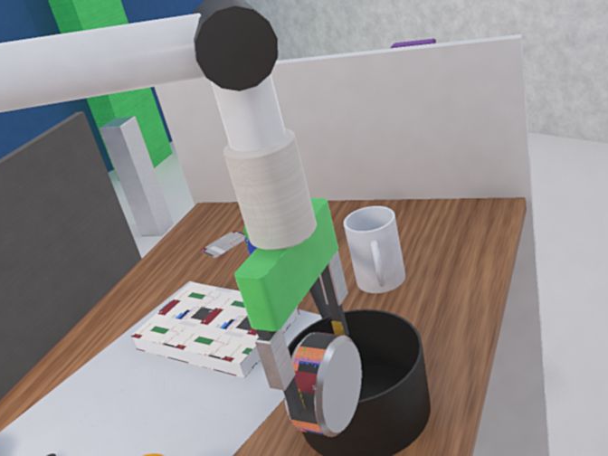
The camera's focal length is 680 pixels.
distance camera the card at [223, 243]
Measure in centimetres. Tell me briefly. 132 cm, roughly.
Give the depth of the book at [204, 330] relative to the camera. Measure in centimetres. Tell me briefly. 104 cm.
Tell me the distance from the viewpoint to the mug at [375, 249]. Measure in centimetres. Tell me briefly. Approximately 100 cm.
Estimate how far from the lens the can at [326, 383] is. Measure in centimetres. Tell me briefly. Around 55 cm.
For the spot at pixel [136, 50] and the spot at pixel [383, 217], which is farther from the camera? Answer in a sentence. The spot at pixel [383, 217] lies farther out.
What distance separates the spot at pixel [134, 306] from the camera, in centimetres? Tell me briefly. About 120 cm from the camera.
camera to the spot at pixel [61, 194] distance pls
Measure in centimetres. Tell me briefly. Close to 148 cm.
The spot at pixel [133, 58] — depth, in centimetres? Answer in a sentence. It's about 42 cm away.
